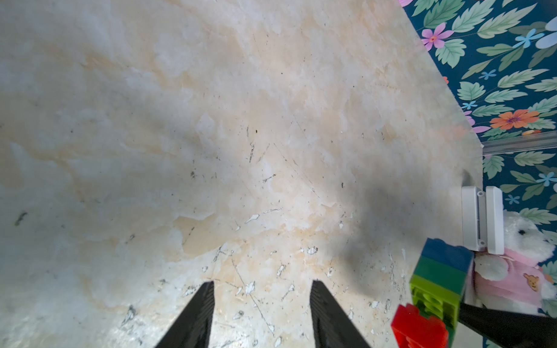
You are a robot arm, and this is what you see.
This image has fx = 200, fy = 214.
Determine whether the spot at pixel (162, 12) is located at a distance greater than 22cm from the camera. no
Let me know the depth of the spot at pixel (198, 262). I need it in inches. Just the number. 5.9
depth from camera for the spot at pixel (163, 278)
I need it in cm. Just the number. 13.4
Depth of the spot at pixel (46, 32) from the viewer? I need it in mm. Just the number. 111
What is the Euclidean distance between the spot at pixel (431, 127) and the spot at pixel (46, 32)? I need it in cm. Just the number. 57.7
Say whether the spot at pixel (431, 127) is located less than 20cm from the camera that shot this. no
